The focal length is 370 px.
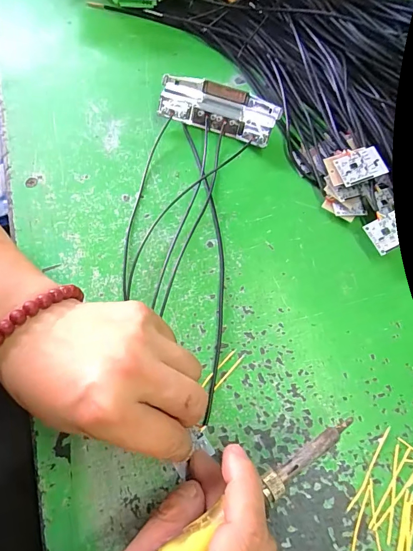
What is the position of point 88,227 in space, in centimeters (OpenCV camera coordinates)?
(-8.9, -3.6, 28.2)

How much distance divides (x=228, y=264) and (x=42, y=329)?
0.435 ft

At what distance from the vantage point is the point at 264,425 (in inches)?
9.15

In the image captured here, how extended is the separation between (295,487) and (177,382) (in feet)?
0.339

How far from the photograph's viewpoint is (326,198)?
0.936ft

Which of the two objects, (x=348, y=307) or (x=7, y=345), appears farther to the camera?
(x=348, y=307)

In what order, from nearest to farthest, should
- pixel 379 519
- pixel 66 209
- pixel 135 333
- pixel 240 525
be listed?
pixel 240 525, pixel 135 333, pixel 379 519, pixel 66 209

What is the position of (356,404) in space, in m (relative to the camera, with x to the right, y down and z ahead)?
(0.095, 0.082, 0.237)

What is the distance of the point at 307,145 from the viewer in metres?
0.309

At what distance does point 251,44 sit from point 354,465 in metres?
0.346

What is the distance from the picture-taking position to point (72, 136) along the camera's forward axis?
31.3 cm

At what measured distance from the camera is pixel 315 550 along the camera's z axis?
0.686 feet

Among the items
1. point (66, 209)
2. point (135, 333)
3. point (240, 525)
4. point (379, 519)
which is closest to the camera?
point (240, 525)

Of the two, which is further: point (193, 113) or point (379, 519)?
point (193, 113)

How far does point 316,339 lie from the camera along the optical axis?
0.252 m

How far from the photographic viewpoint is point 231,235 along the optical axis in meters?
0.281

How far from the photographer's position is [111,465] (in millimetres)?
223

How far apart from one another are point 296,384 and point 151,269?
127 mm

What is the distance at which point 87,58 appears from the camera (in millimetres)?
349

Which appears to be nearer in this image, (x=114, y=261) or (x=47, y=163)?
(x=114, y=261)

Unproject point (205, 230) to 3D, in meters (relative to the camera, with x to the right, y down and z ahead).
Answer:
(-0.001, -0.034, 0.280)

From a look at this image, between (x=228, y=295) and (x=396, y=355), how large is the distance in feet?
0.391

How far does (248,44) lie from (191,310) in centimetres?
25.1
